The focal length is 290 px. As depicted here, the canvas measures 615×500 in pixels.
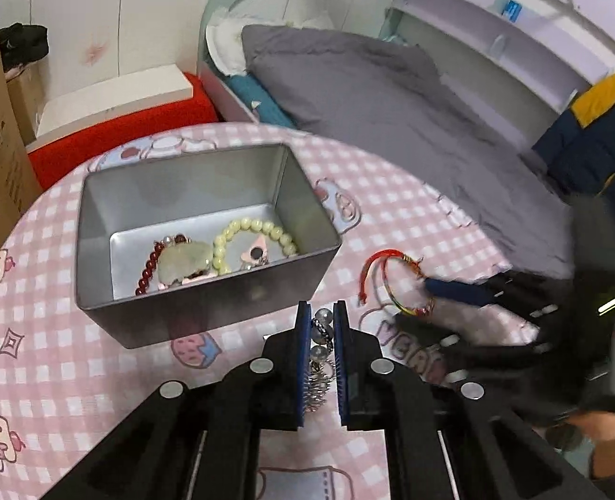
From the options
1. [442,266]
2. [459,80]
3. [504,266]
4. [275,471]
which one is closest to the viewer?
[275,471]

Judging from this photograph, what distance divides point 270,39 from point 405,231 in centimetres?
103.6

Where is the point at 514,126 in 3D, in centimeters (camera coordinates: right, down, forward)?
(104.4, -62.2, 111.4)

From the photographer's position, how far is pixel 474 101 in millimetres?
1255

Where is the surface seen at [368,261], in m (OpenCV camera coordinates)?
(0.050, 0.010, 0.240)

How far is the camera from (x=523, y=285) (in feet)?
0.586

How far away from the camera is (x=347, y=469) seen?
0.144 meters

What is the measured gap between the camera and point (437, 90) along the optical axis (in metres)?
1.120

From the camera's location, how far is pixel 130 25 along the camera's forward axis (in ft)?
2.433

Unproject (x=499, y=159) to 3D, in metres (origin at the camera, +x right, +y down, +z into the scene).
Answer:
(0.707, -0.331, 0.875)

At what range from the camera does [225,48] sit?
936mm

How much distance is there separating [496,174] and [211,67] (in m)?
1.168

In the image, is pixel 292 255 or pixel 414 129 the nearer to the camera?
pixel 292 255

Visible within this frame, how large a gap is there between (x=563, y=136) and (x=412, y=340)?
3.918 ft

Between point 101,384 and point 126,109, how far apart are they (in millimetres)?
1015

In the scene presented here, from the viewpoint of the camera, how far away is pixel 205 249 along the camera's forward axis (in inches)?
7.52

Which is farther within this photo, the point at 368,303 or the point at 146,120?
the point at 146,120

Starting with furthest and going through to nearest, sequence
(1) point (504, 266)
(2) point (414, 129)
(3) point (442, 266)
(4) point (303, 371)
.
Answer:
(2) point (414, 129), (1) point (504, 266), (3) point (442, 266), (4) point (303, 371)

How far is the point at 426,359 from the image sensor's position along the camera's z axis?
19.9 cm

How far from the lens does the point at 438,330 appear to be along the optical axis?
0.567 ft

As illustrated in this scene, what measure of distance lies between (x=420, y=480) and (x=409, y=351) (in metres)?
0.175

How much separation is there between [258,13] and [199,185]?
1337 mm

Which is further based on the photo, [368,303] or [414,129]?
[414,129]
